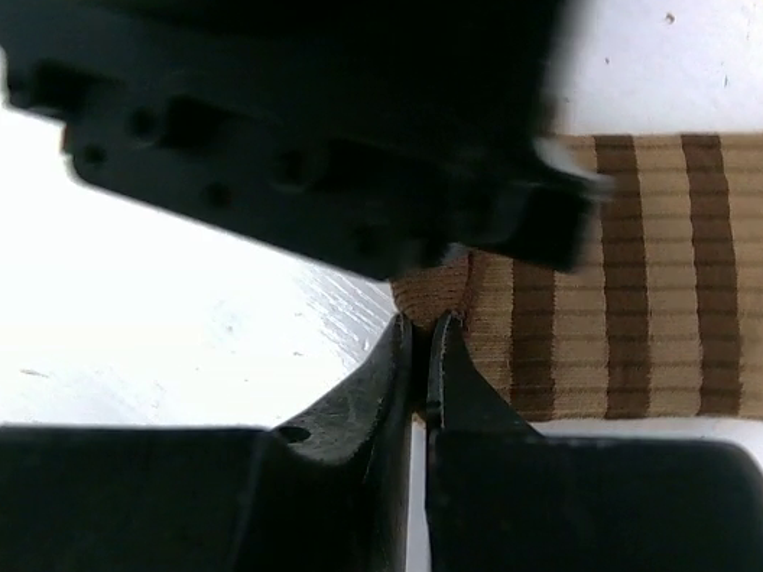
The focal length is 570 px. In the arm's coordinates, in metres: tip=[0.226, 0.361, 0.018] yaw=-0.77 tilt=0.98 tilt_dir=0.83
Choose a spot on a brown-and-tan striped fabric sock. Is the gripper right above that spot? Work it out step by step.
Brown-and-tan striped fabric sock: at (734, 292)
Going straight down, the gripper lands at: (429, 331)
Gap right in the picture ≈ 0.084 m
Gap up in the picture ≈ 0.011 m
Picture right, in the arm's axes = (cos(yaw), sin(yaw)) = (cos(-0.77), sin(-0.77)) = (0.718, -0.696)
Picture up, in the arm's axes = (-sin(yaw), cos(yaw)) = (0.696, 0.718)
Move = gap right * picture right + gap up * picture up = 0.084 * (0.718, -0.696) + 0.011 * (0.696, 0.718) = (0.068, -0.051) m
New position = tip + move = (0.226, 0.361) + (0.068, -0.051) = (0.294, 0.310) m
Length of the move = sqrt(0.068^2 + (-0.051)^2) = 0.085 m
Lined up (within 0.02 m)? 0.085 >= 0.02, so no
